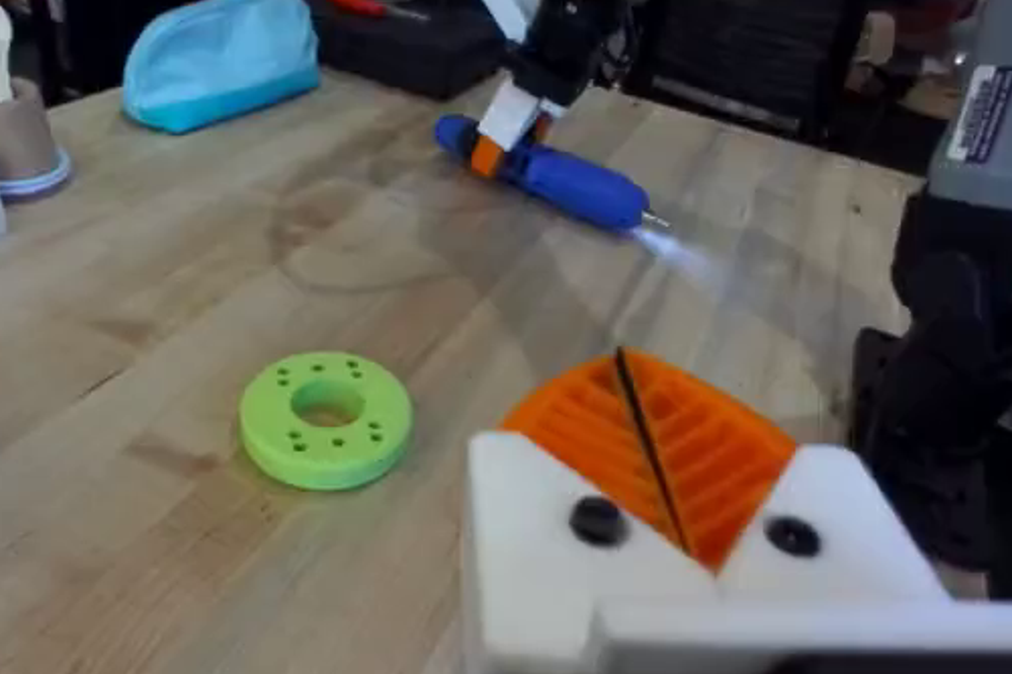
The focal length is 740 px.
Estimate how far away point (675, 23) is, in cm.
167.0
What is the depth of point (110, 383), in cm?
40.3
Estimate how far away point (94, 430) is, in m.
0.375
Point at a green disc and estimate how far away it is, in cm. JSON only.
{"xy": [324, 401], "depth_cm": 40.3}
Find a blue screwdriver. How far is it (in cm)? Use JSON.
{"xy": [575, 185], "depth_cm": 61.7}
